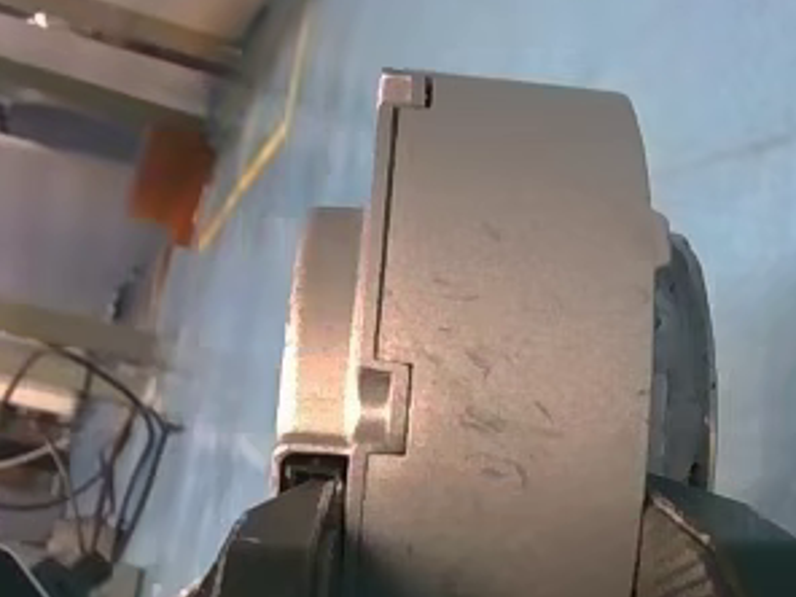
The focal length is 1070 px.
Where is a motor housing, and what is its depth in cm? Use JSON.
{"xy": [490, 445], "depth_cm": 8.9}
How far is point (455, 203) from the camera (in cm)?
9.8
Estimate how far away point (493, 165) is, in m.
0.101
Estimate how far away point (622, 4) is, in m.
0.269
